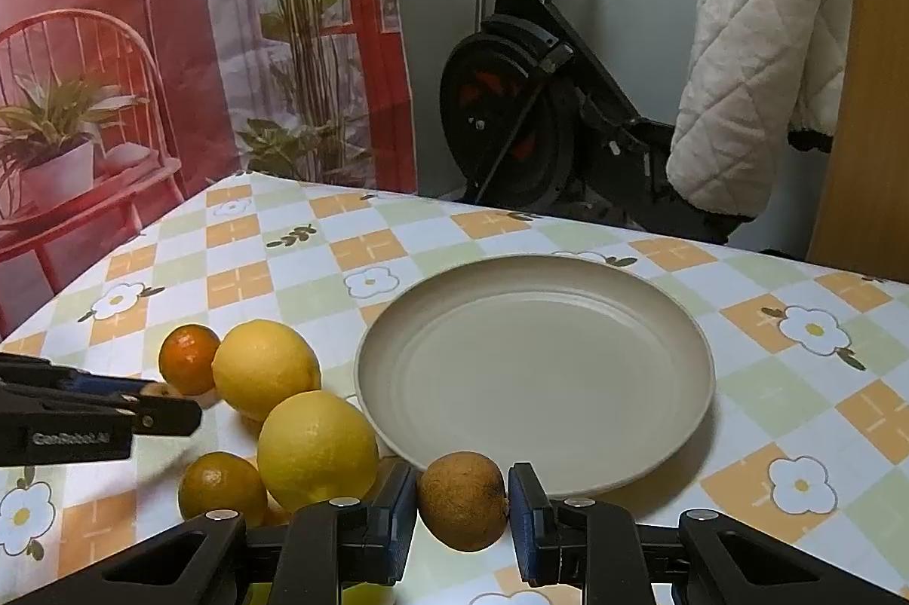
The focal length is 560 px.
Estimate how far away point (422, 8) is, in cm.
133.4
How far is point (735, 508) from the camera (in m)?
0.241
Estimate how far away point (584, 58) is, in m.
1.030
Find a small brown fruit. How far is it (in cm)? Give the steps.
Location: (460, 491)
Endpoints: (462, 452), (462, 551)
Size in the image = 551 - 452 = 99 px
Physical size ≈ 2.5 cm
Depth = focal length * physical size / size in the image = 560 * 2.5 / 99 = 14.1 cm
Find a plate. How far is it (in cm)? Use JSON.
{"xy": [565, 365], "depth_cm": 32.4}
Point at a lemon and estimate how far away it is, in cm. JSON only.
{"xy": [263, 362], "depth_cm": 28.2}
